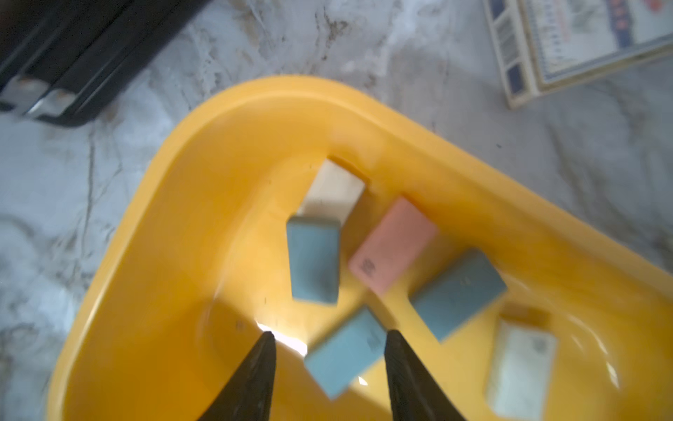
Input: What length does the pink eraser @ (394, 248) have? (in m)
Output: I'd guess 0.04 m.
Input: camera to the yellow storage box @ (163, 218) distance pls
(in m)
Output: 0.08 m or so.
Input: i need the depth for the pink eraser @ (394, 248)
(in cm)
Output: It's 12 cm away.
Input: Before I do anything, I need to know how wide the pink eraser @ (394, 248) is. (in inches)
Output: It's about 1 in across.
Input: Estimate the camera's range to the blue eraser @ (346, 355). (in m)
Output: Its depth is about 0.12 m.
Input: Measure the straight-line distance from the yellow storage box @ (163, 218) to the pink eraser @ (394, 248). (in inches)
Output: approx 4 in
